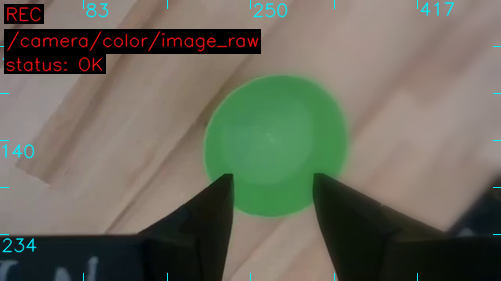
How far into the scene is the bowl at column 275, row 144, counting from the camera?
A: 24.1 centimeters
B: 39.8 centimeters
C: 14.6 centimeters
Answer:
A
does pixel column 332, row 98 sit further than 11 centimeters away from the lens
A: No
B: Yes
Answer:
B
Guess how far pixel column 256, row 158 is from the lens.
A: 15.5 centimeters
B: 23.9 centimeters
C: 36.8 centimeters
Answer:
B
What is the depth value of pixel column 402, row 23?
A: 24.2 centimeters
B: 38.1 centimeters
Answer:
A
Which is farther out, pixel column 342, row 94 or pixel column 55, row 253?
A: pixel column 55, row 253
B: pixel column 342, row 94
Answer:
B
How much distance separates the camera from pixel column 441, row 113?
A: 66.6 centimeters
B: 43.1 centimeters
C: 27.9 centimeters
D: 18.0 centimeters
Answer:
C
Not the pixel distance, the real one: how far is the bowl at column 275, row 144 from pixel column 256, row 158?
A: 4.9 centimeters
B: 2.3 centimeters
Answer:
B
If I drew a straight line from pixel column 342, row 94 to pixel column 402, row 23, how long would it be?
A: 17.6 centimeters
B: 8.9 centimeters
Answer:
B
